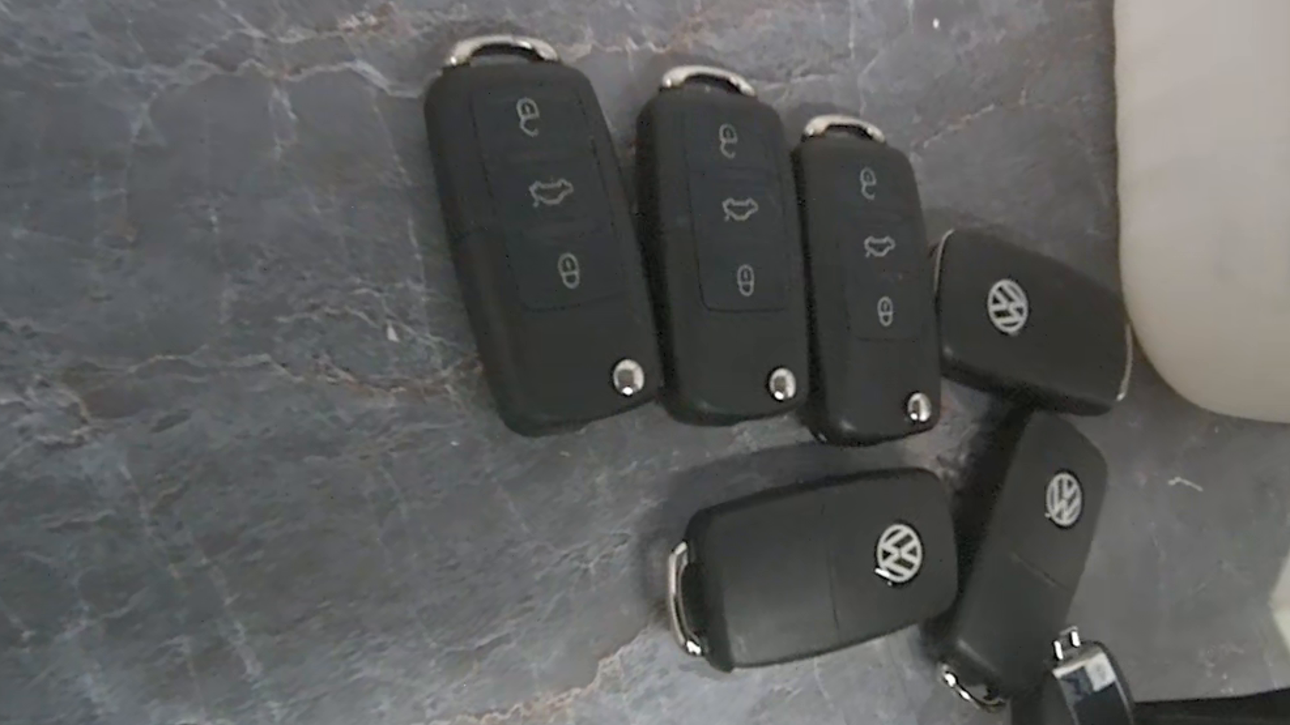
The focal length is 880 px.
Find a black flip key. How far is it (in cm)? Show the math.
Position in the image: (720, 226)
Edge pixels: (699, 65), (747, 418)
Size in pixels = sqrt((747 - 699)**2 + (418 - 65)**2) = 356 px
True size ~ 7.0 cm
Distance = focal length * true size / size in pixels = 880 * 7.0 / 356 = 17.3 cm
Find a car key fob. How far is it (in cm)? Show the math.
Position in the image: (520, 144)
Edge pixels: (494, 35), (587, 422)
Size in pixels = sqrt((587 - 494)**2 + (422 - 35)**2) = 398 px
True size ~ 7.1 cm
Distance = focal length * true size / size in pixels = 880 * 7.1 / 398 = 15.7 cm
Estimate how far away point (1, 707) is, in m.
0.14
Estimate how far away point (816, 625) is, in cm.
18.2
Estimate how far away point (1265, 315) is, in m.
0.20
